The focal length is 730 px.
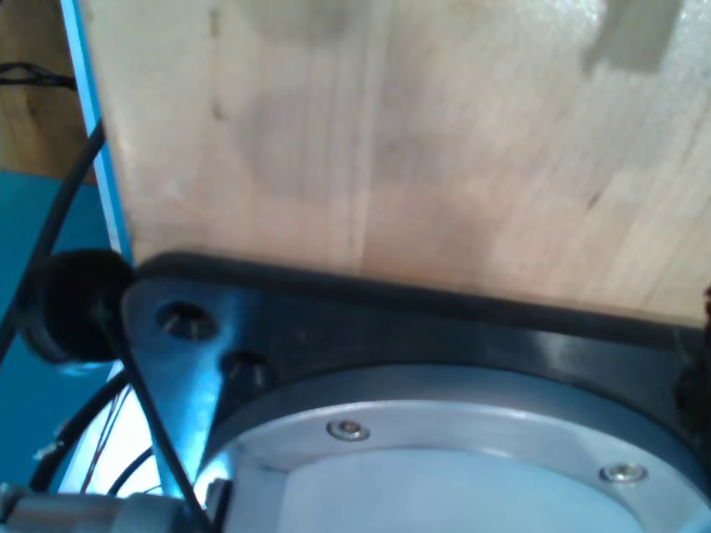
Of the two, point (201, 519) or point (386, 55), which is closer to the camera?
point (386, 55)

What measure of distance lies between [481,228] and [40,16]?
970mm

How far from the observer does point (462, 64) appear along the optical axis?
9.5 cm

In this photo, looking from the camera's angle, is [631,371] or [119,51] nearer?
[119,51]

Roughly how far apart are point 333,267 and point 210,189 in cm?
2.5

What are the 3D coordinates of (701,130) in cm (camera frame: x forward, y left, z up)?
(9.7, -4.5, 1.8)

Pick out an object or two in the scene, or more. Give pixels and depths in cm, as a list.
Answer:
- black base plate (448,322): 12.5 cm
- wooden board (425,132): 10.3 cm

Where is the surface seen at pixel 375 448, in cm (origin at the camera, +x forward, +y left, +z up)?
(14.3, -0.4, -3.6)

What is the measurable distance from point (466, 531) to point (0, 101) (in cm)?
111.7

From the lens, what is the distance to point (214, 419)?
154 mm

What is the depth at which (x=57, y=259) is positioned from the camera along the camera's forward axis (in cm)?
14.0

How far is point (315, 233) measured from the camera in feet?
0.395

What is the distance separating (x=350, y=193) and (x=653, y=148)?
4.3 centimetres

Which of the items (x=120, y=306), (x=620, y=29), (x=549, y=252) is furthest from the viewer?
(x=120, y=306)

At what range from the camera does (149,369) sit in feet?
0.479

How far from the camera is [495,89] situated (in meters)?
0.097

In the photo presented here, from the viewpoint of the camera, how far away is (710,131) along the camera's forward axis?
0.097m

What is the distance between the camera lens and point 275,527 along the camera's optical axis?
142 millimetres
